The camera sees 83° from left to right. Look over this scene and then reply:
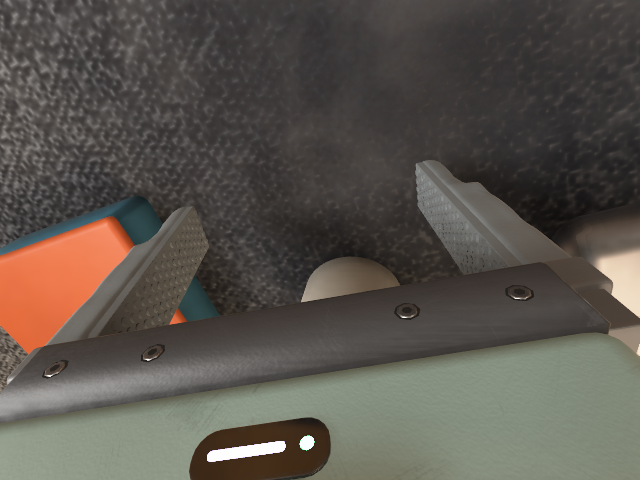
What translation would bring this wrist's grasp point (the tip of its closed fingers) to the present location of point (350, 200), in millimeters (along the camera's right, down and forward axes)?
(25, -6, 31)

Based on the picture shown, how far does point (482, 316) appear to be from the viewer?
0.209ft

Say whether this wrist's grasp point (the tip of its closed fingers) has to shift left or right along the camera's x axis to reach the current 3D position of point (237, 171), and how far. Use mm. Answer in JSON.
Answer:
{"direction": "left", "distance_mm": 43}

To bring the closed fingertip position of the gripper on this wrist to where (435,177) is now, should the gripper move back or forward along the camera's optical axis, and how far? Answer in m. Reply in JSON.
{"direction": "back", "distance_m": 0.031}

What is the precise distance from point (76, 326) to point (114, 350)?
4.1cm

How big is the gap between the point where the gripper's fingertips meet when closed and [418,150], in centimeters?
6.8

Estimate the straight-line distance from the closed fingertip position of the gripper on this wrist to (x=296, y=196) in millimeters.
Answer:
36

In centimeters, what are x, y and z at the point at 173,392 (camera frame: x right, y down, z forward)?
(-2.5, 2.6, 6.2)

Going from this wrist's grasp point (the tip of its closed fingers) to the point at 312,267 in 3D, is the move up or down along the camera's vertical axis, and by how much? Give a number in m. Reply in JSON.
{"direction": "down", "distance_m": 0.035}

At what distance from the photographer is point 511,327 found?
60 millimetres

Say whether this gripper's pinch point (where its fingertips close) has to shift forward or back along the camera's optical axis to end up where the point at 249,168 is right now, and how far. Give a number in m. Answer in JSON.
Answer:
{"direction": "forward", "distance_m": 0.030}

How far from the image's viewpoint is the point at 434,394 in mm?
51

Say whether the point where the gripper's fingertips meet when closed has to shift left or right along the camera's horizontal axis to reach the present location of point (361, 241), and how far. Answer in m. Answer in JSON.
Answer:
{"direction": "right", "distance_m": 0.033}

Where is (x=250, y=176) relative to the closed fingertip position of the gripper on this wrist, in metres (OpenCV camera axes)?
(-0.035, -0.021, 0.032)

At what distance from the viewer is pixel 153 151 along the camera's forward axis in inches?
8.55

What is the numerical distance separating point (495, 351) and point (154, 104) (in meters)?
0.211

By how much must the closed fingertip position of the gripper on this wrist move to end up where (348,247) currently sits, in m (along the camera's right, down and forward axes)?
(0.025, 0.022, 0.047)

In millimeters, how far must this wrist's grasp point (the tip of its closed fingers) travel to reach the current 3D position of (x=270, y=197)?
45

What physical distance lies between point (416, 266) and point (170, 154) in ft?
0.544

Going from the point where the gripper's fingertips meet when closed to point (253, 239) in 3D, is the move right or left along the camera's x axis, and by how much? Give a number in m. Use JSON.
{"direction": "left", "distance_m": 0.037}
